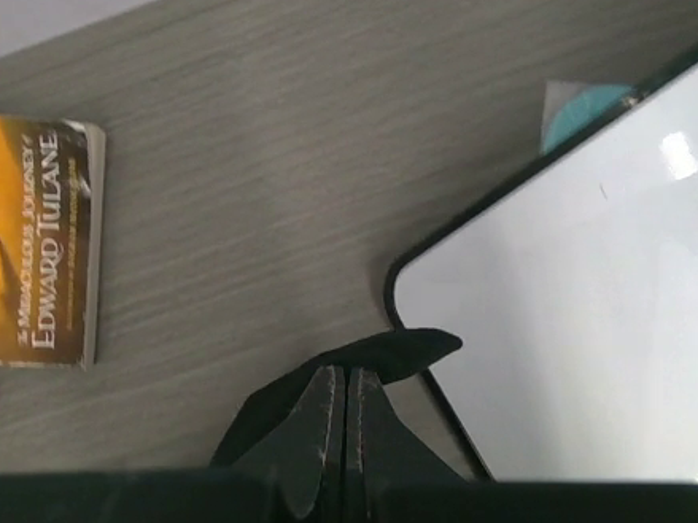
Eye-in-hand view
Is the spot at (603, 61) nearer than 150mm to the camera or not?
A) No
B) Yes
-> A
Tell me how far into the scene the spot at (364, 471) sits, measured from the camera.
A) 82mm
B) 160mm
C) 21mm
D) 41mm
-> A
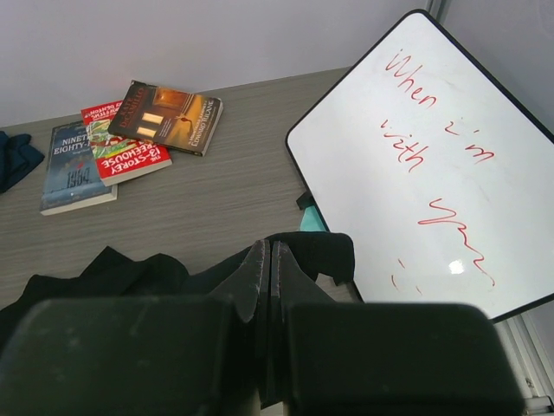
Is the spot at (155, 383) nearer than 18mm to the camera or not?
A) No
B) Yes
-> A
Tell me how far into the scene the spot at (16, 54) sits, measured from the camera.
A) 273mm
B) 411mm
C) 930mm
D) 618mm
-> D
